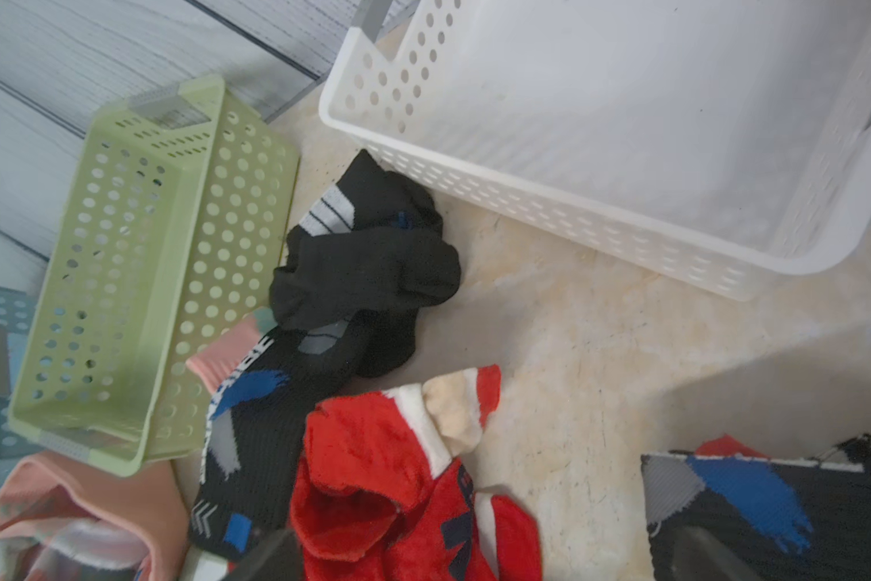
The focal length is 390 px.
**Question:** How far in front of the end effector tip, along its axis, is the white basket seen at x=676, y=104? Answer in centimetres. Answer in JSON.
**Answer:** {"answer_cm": 21.8}

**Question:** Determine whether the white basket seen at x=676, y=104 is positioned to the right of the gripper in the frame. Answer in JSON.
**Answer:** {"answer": true}

